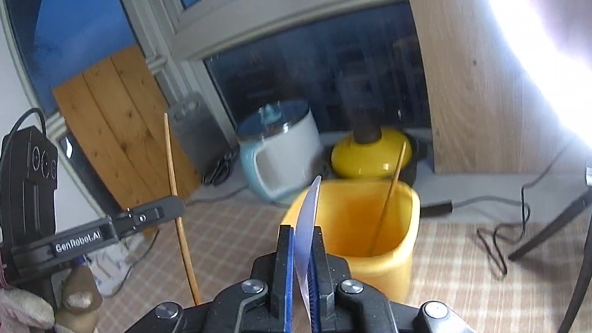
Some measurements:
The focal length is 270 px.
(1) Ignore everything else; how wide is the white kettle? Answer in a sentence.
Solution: The breadth of the white kettle is about 0.171 meters.
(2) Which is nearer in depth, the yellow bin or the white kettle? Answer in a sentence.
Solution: Of the yellow bin and the white kettle, the one in front from the camera's view is the yellow bin.
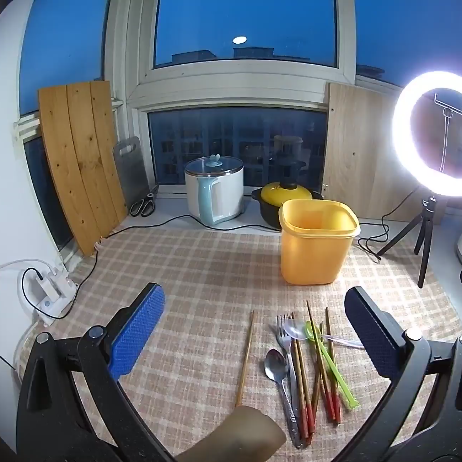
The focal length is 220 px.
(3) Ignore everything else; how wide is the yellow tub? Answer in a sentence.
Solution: The breadth of the yellow tub is about 0.126 meters.
